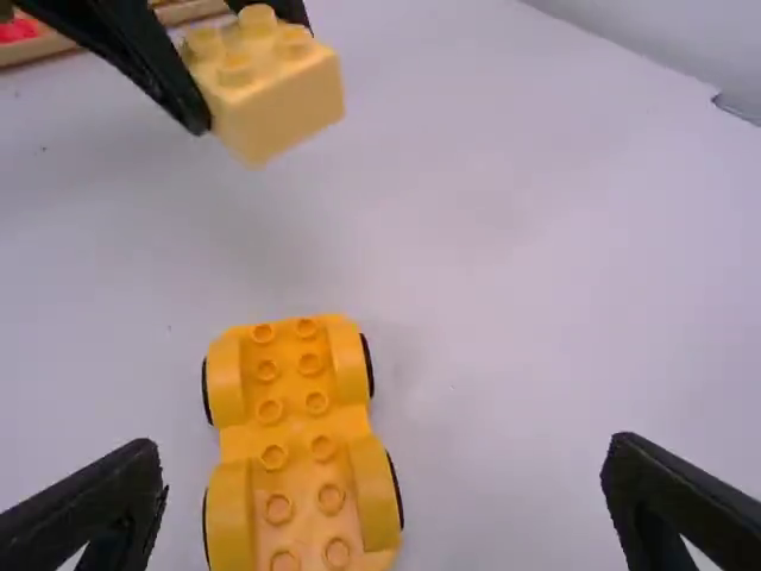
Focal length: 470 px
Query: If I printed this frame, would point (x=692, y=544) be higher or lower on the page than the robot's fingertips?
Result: lower
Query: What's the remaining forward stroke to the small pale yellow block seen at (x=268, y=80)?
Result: 2 inches
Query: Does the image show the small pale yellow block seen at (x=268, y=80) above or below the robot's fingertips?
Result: above
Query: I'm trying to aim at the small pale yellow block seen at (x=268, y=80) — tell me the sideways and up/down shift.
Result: 1 inch left; 3 inches up
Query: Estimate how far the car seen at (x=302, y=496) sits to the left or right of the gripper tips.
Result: 1 inch left
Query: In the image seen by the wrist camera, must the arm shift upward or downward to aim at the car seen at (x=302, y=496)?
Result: down
